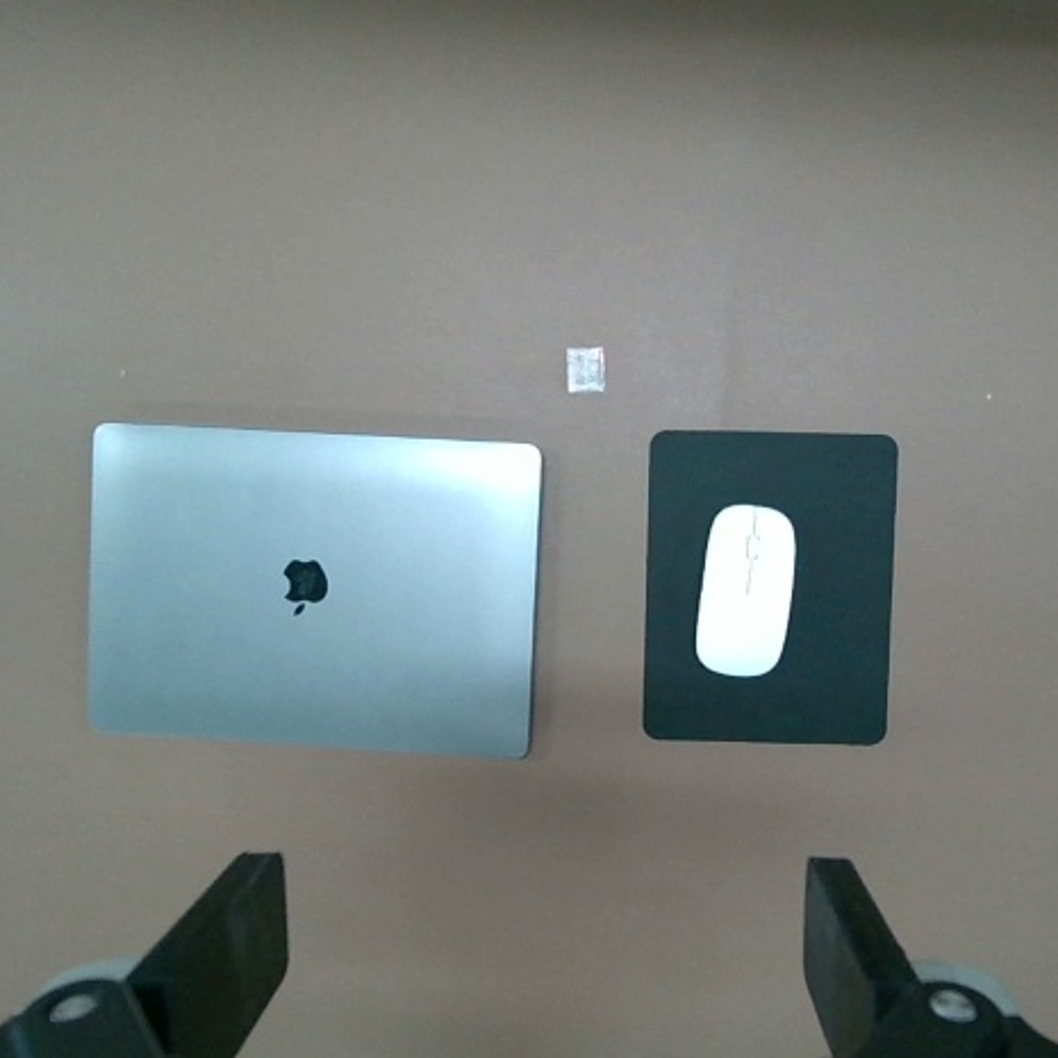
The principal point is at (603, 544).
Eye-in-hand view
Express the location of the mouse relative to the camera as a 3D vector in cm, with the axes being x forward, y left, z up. (58.8, -9.7, -3.2)
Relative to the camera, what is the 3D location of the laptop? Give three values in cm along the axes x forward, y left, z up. (59.0, 19.3, -2.9)
